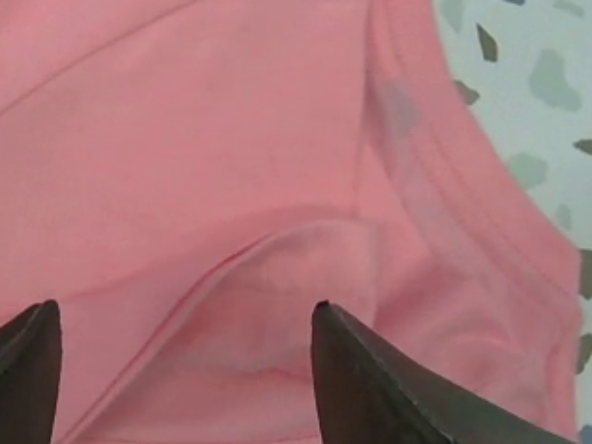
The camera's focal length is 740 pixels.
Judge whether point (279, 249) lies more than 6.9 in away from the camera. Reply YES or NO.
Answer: YES
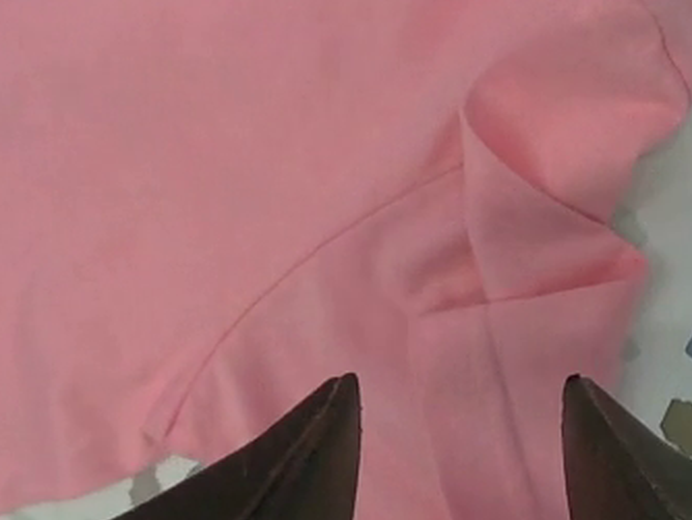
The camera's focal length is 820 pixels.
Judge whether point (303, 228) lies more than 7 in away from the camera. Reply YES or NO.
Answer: YES
